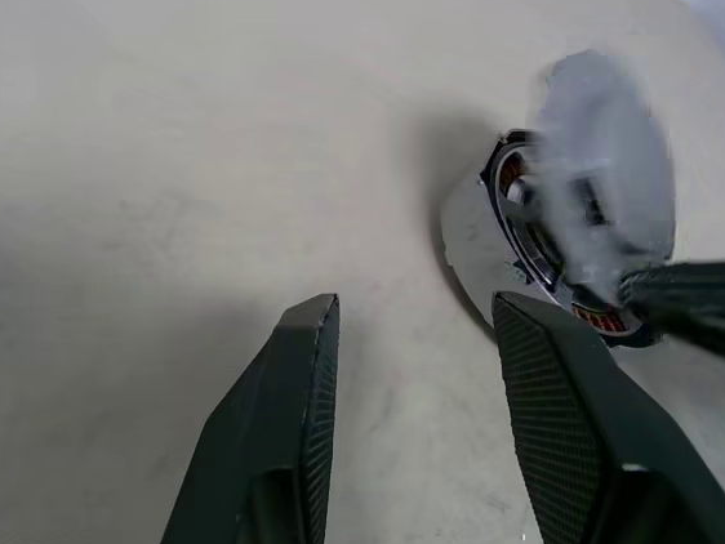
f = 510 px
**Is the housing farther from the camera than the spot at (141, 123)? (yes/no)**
Yes

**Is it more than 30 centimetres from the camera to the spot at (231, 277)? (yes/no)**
No

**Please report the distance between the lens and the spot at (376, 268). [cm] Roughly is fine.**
17 centimetres

